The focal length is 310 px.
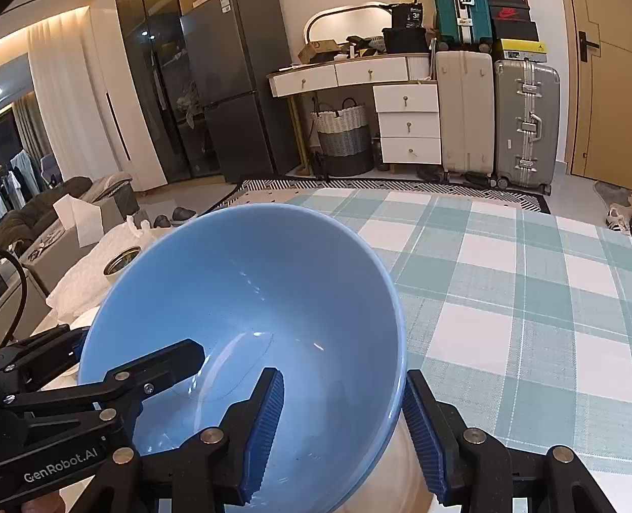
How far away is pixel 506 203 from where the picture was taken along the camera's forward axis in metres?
1.529

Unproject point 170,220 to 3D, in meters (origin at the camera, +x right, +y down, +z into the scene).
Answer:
(-1.136, -0.313, 2.232)

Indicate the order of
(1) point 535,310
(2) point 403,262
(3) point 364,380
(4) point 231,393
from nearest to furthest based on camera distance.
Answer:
(3) point 364,380 < (4) point 231,393 < (1) point 535,310 < (2) point 403,262

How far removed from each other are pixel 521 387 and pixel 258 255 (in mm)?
263

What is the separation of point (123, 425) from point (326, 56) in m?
2.237

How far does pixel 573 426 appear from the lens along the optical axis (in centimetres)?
17.5

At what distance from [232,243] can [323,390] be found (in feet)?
0.333

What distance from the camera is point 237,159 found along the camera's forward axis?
2501 mm

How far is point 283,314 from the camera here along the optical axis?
0.188m

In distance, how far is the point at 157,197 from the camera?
3142 mm

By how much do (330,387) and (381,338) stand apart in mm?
52

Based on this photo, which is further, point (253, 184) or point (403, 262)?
point (253, 184)

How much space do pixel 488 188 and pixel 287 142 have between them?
155.3cm

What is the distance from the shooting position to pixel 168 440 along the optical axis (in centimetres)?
14.4

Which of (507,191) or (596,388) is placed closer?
(596,388)

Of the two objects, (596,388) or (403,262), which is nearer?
(596,388)

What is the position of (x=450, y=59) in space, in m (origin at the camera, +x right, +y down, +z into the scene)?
(0.729, -1.178, 1.414)

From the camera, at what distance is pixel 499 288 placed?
34.2cm

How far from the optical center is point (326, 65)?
5.756ft

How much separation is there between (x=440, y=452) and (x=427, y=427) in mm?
12

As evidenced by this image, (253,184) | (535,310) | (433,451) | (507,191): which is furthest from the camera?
(253,184)

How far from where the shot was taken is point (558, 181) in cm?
171.3

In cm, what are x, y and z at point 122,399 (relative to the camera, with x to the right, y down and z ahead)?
(-8.6, 5.8, 10.5)
